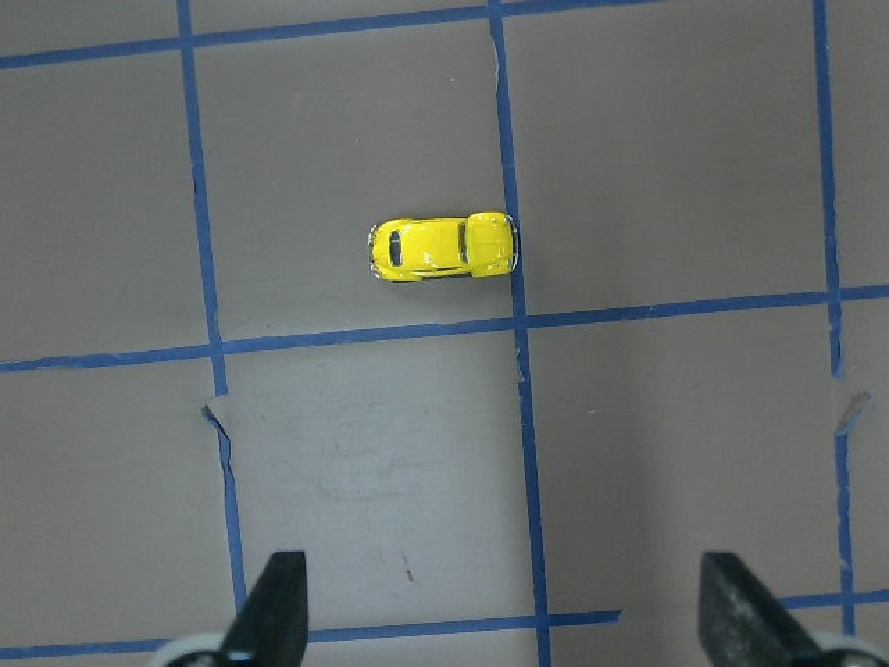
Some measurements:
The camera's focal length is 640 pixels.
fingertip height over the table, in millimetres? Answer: 345
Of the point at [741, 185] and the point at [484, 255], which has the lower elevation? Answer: point at [741, 185]
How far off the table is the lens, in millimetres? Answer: 502
